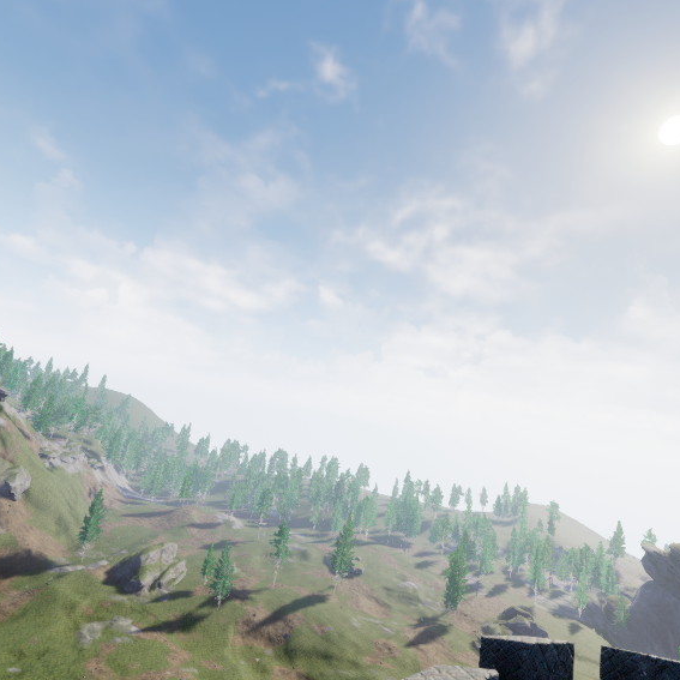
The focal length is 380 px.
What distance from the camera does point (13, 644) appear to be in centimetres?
4717

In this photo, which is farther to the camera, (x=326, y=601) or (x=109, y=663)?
(x=326, y=601)

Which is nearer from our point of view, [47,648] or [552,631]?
[47,648]

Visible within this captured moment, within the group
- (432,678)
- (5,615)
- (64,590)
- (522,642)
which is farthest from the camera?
(64,590)

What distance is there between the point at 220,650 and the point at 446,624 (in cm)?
4377

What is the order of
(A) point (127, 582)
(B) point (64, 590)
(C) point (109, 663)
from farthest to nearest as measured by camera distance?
(A) point (127, 582)
(B) point (64, 590)
(C) point (109, 663)

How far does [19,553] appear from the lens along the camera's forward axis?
66061mm

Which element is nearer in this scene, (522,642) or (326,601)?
(522,642)

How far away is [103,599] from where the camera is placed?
199 feet

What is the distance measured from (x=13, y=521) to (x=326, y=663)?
62.6m

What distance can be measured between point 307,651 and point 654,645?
7147 centimetres

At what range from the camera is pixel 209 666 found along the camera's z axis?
2046 inches

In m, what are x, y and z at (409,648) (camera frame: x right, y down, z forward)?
(11.56, 51.37, 63.17)

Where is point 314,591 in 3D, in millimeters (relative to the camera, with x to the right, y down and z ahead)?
(-5131, 51418, 77460)

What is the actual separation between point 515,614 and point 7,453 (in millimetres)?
109979

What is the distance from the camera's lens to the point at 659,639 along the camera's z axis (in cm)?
7652

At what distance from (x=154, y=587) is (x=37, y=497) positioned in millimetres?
34425

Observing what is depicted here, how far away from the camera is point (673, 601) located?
7805 centimetres

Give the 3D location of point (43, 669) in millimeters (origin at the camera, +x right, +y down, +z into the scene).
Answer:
(-34206, 38164, 43769)

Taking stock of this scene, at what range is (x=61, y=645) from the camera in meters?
48.7

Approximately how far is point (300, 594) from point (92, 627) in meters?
35.7

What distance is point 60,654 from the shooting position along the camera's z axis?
154ft

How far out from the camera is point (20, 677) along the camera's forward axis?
42.1m
